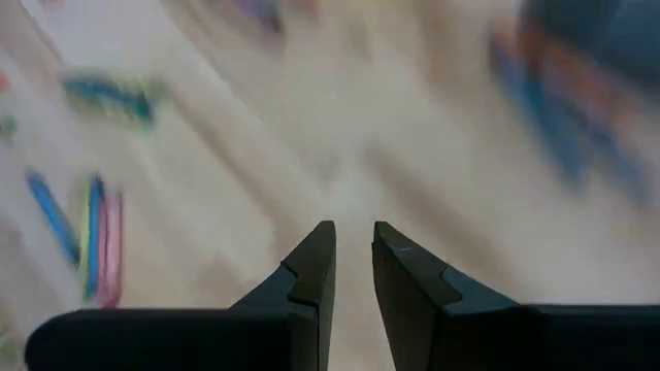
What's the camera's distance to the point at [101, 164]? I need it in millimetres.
266 millimetres
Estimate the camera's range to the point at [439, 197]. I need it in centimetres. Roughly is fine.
20 centimetres
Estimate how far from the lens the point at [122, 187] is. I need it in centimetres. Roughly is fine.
26 centimetres
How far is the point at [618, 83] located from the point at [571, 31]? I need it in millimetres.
38 millimetres
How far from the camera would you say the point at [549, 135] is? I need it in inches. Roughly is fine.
7 inches
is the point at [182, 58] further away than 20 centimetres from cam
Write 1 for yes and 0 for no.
1
